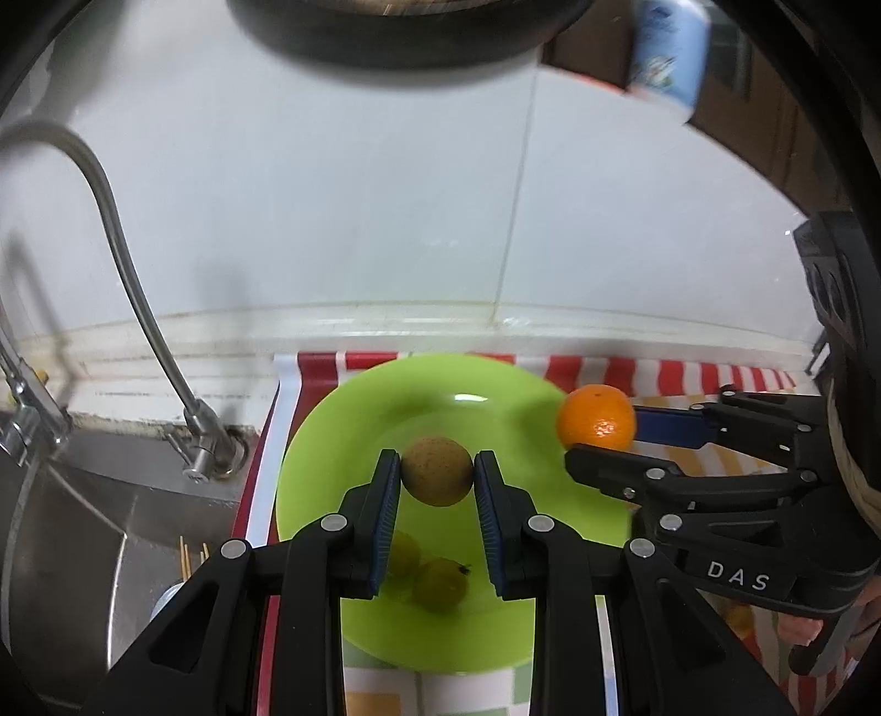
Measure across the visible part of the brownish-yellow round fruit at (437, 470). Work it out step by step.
True size: about 2.5 cm
Opposite edges: (437, 437), (437, 506)
Size in pixels = 506 - 437 = 69 px
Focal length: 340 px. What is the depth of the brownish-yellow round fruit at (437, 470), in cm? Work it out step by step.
Depth = focal length * true size / size in pixels = 340 * 2.5 / 69 = 12.3 cm
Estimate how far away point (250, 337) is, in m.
0.24
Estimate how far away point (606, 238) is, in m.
0.22
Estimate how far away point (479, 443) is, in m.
0.23
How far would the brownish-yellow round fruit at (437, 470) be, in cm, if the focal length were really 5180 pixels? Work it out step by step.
Depth = focal length * true size / size in pixels = 5180 * 2.5 / 69 = 187.7 cm
